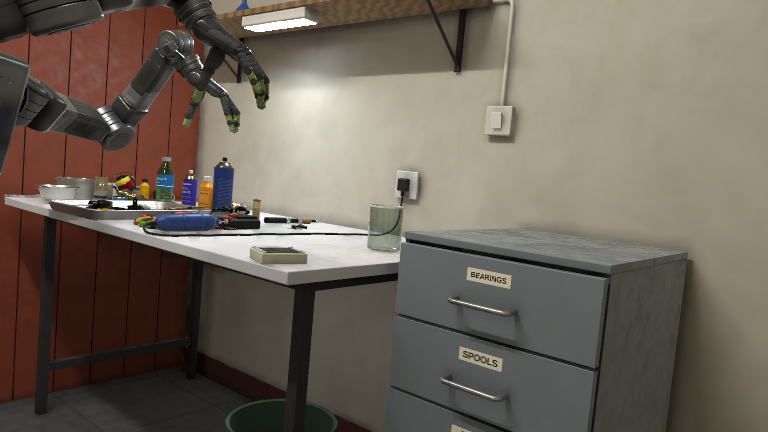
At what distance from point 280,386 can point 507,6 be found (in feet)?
5.050

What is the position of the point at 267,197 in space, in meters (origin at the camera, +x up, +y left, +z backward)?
(0.071, 0.448, -2.278)

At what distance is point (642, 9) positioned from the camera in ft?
4.576

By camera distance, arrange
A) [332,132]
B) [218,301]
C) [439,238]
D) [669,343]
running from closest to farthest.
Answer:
[439,238] → [669,343] → [332,132] → [218,301]

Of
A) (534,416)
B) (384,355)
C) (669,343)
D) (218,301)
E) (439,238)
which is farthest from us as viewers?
(218,301)

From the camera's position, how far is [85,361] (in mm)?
2131

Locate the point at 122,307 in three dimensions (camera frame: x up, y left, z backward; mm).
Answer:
(-370, 1057, -2393)

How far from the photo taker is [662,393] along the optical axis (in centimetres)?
128.3

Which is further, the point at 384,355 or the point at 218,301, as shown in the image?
the point at 218,301

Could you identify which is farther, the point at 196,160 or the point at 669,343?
the point at 196,160

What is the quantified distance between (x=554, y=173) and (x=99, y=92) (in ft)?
5.584

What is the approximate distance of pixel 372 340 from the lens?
193.2 cm

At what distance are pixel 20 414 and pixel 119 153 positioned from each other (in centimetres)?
98.9

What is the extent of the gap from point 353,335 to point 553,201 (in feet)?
2.725

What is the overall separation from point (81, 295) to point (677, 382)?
80.43 inches

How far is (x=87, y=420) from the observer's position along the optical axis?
2022 mm

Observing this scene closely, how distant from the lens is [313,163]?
2.114 metres

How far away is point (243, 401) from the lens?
230.1cm

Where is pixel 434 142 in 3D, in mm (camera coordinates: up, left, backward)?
(221, -152, -1777)

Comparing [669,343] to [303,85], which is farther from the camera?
[303,85]

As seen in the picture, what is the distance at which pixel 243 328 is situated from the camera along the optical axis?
237.2 centimetres

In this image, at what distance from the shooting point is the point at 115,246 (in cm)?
234.3

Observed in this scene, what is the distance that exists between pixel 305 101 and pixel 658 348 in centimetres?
143.2
